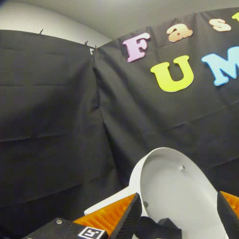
Which one is closer up, the point at 89,84 or the point at 219,60?
Options: the point at 219,60 | the point at 89,84
the point at 219,60
Compute the depth of the point at 109,171 in camera coordinates.
Options: 2149 mm | 1047 mm
1047 mm
Based on this photo, what's the distance between the point at 109,171 and the point at 55,173?
Options: 252 mm | 387 mm | 164 mm
387 mm
depth of the point at 55,173
Options: 844 mm | 1751 mm
844 mm
Which sits closer to the camera, the point at 208,44 or the point at 101,28, in this frame?
Options: the point at 208,44 | the point at 101,28
the point at 208,44
Where along the depth axis is the point at 107,165, counting from the camera?
Options: 1057 mm | 502 mm | 2224 mm
1057 mm
how far is it the point at 107,165 to the point at 208,44
Options: 1305 mm | 2147 mm
1305 mm
Estimate the distance that separates the point at 219,60 and the point at 101,28.
Options: 4469 mm | 2056 mm | 3031 mm | 1394 mm
2056 mm
